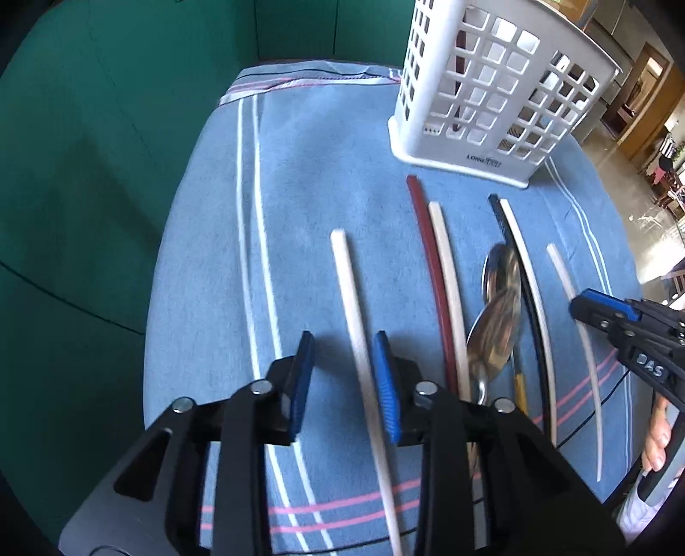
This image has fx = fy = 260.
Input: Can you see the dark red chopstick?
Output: yes
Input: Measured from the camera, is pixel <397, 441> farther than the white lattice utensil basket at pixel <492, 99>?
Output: no
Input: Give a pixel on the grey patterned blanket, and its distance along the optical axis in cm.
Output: This image doesn't seem to have a grey patterned blanket in it.
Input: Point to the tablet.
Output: I can't tell, because I don't see any tablet.
